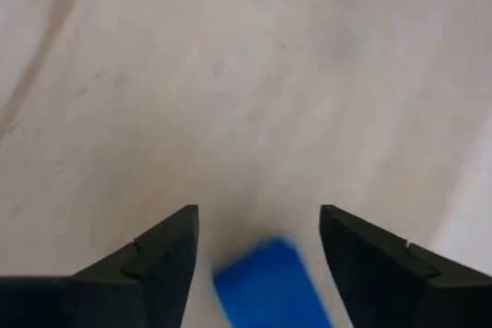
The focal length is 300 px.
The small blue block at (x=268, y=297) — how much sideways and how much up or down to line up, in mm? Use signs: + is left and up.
-5, -35
